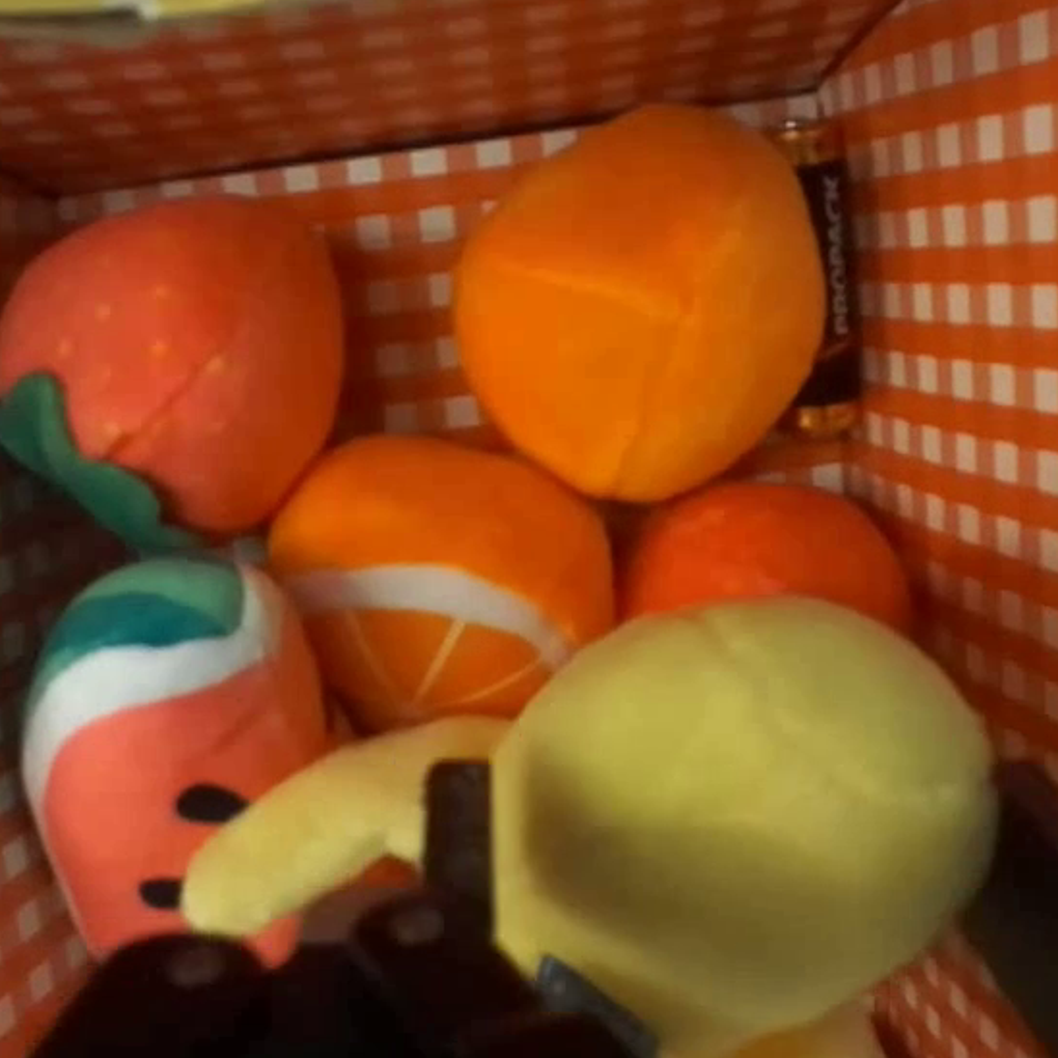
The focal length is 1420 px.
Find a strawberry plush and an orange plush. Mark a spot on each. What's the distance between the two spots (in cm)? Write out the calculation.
Strawberry plush: at (195, 356), depth ≈ 19.5 cm
Orange plush: at (640, 298), depth ≈ 19.6 cm
Difference across the image ≈ 6.2 cm
Depth difference = 19.6 − 19.5 = 0.1 cm
Total distance = √(difference across the image² + depth difference²) = √(6.2² + 0.1²) = 6.2 cm
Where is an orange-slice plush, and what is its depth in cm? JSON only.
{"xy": [446, 558], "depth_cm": 20.7}
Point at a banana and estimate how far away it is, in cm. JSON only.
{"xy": [311, 825], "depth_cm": 19.2}
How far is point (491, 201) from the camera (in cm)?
23.1
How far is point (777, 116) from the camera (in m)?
0.234
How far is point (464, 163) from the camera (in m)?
0.229
